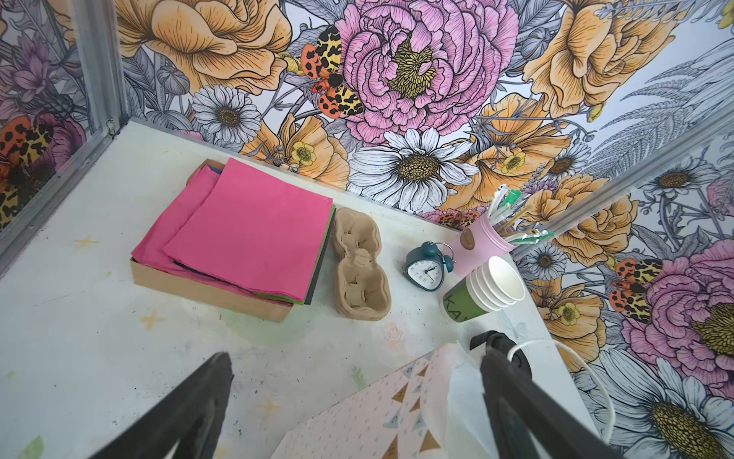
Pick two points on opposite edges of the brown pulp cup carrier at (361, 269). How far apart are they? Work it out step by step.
Real size ≈ 21.3 cm
Edges: (358, 212), (364, 320)
Apparent size = sqrt((364 - 358)^2 + (320 - 212)^2) = 108 px
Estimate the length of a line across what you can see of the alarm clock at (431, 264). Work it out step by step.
Real size ≈ 8.4 cm
Edges: (412, 250), (444, 274)
Apparent size = sqrt((444 - 412)^2 + (274 - 250)^2) = 40 px
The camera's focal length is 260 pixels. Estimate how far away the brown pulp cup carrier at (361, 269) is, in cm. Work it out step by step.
Depth = focal length * real size / apparent size = 260 * 21.3 / 108 = 51.3 cm
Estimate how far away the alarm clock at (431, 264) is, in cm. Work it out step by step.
Depth = focal length * real size / apparent size = 260 * 8.4 / 40 = 54.6 cm
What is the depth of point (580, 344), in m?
0.754
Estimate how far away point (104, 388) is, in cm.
28.0
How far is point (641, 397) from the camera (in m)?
0.630
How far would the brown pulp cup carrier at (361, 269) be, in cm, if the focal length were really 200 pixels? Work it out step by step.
Depth = focal length * real size / apparent size = 200 * 21.3 / 108 = 39.4 cm
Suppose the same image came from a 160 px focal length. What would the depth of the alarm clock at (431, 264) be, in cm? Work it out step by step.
Depth = focal length * real size / apparent size = 160 * 8.4 / 40 = 33.6 cm
